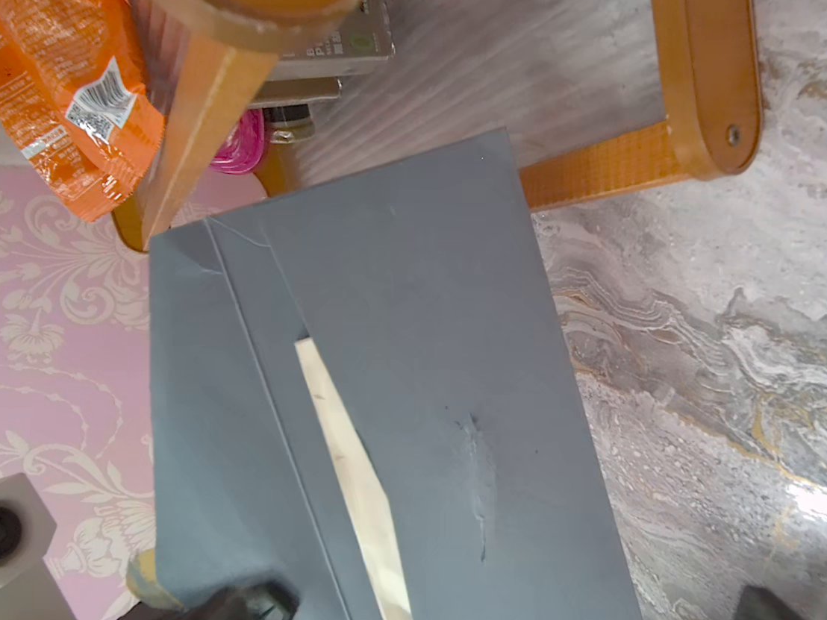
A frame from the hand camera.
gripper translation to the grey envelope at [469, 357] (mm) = left 7, up 4 and forward 87
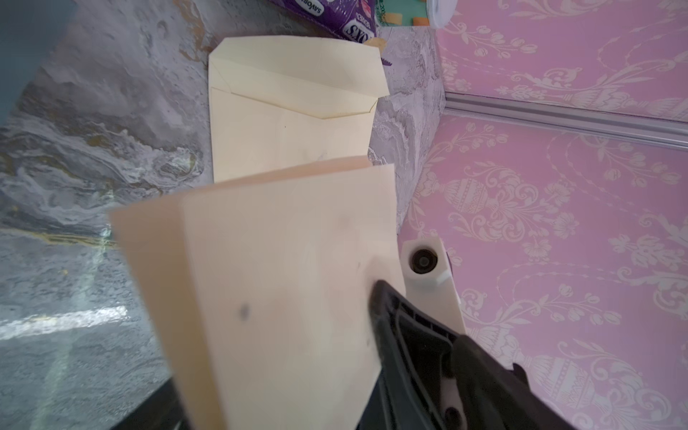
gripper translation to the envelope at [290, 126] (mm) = left 45, up 55 and forward 157
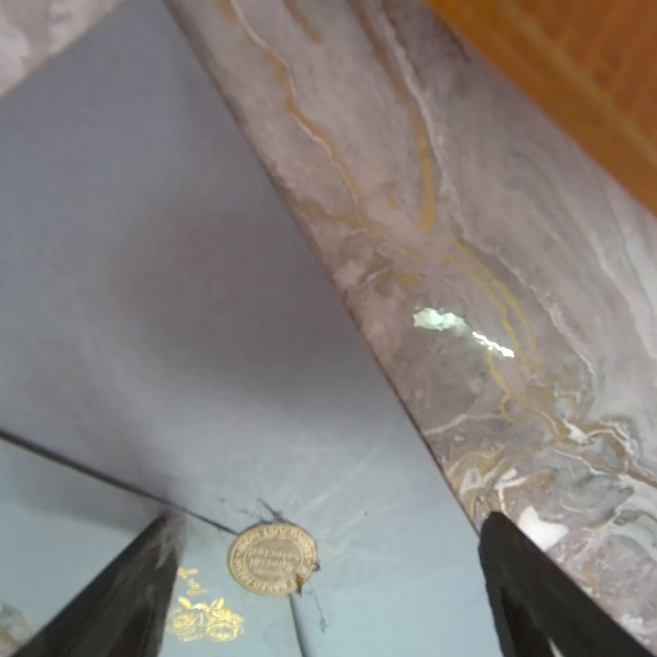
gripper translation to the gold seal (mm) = left 16, down 16 and forward 3
